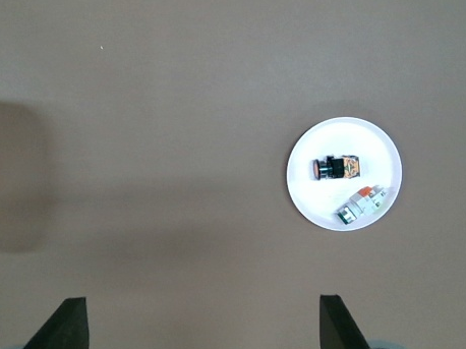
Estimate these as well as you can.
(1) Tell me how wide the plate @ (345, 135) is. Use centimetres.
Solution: The plate @ (345, 135) is roughly 18 centimetres across.
